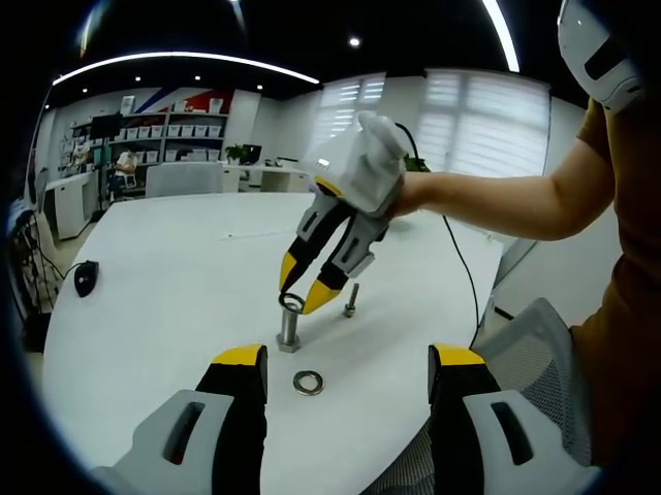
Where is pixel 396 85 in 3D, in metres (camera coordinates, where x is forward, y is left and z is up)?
(2.326, -0.772, 2.377)

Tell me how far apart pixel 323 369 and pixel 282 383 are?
5.6cm

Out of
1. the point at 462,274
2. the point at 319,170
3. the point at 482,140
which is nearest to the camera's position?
the point at 319,170

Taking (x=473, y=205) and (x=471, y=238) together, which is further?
(x=471, y=238)

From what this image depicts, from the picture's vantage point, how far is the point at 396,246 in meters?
0.764

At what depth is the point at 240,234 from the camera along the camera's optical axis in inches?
22.26

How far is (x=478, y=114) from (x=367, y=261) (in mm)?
2595

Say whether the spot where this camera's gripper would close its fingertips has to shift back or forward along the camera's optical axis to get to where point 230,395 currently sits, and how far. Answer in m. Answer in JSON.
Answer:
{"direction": "back", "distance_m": 0.059}

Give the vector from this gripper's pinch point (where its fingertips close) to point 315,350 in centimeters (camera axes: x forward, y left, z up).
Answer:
(15.7, 3.8, -7.1)

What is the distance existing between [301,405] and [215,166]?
52.85 inches

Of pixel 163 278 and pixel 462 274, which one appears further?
pixel 462 274

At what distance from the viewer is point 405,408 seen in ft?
0.672

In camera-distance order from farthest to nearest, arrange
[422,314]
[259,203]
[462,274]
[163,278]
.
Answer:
[259,203], [462,274], [422,314], [163,278]

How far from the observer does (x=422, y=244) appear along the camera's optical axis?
0.880 meters

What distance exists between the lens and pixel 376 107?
105.30 inches

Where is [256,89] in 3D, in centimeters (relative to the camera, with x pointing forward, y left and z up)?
(358.5, 188.7, 368.7)

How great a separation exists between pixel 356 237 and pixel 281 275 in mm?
99

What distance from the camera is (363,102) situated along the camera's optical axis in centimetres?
283.3

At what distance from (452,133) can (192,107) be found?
4.585m

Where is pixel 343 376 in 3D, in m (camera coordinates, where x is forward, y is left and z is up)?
(0.240, -0.003, -0.152)

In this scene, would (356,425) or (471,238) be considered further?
(471,238)

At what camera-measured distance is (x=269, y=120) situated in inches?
165.14

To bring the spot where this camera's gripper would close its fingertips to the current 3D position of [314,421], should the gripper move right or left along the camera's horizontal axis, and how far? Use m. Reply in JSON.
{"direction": "left", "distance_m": 0.031}

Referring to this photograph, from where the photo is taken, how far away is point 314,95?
3545 millimetres

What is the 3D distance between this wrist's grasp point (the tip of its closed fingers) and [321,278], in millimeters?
113

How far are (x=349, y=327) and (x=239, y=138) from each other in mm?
4943

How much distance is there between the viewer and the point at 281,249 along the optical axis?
0.541 metres
